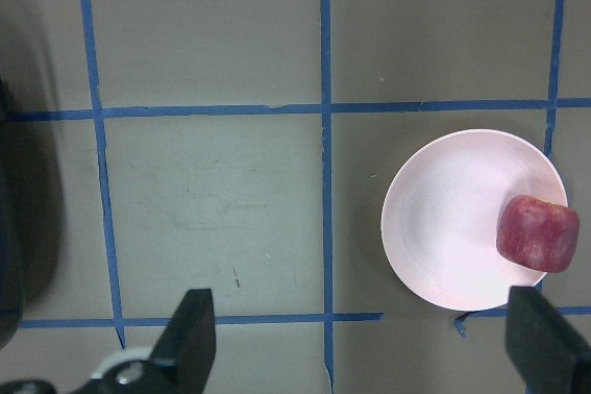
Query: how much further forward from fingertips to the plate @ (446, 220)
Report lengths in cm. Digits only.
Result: 37.1
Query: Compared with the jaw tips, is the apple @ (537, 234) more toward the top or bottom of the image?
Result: top
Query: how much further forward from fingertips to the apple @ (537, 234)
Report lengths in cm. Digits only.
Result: 30.5
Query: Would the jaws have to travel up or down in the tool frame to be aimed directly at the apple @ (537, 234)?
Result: down
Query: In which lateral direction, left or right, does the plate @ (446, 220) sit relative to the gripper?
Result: right
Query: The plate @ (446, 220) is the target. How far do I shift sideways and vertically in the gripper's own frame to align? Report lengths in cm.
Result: right by 11.5, down by 8.1
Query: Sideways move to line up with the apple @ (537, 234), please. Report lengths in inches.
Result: right by 7.3
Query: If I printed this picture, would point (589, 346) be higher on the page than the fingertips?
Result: no
